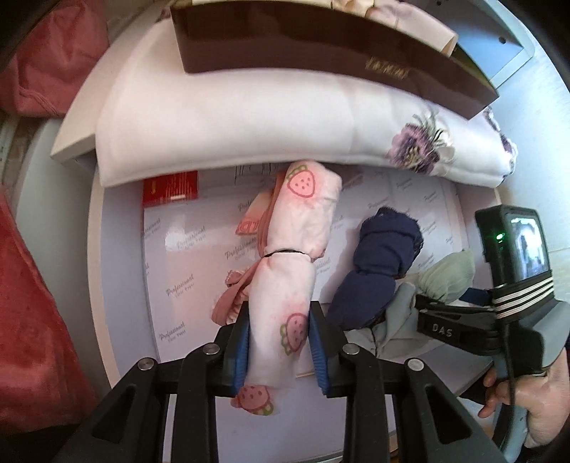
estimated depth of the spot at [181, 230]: 0.234 m
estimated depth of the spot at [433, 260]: 0.288 m
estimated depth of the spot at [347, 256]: 0.264 m
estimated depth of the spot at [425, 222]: 0.291 m
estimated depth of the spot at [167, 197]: 0.239 m
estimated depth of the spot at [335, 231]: 0.266 m
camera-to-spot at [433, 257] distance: 0.288 m
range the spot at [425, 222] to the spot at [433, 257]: 0.056 m
